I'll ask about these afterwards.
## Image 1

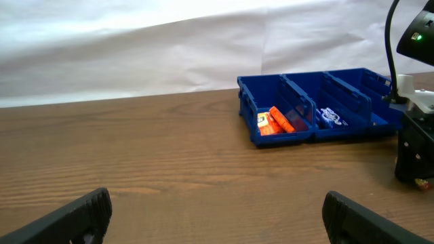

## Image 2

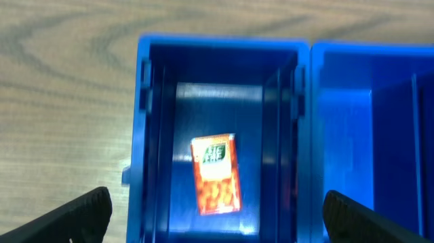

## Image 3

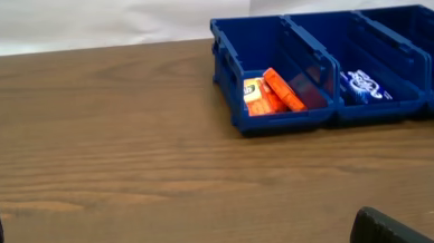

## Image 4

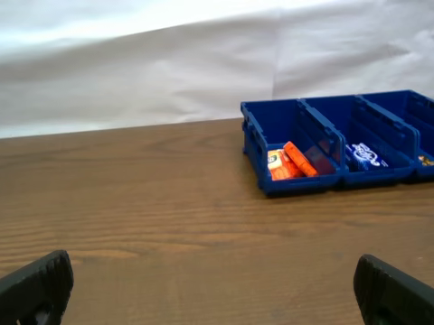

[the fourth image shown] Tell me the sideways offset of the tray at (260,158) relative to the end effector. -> 2.1in to the right
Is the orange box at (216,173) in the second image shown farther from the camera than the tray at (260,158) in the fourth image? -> no
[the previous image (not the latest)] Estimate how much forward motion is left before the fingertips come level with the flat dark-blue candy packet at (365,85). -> around 12.7in
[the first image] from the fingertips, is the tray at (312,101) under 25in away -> yes
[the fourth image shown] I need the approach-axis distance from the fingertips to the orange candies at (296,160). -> around 11.9in
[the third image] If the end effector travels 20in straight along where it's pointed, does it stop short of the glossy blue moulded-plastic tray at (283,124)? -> no
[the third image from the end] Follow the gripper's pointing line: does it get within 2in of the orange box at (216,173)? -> yes
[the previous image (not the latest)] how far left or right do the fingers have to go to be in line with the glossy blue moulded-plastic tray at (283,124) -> 4.0in to the right
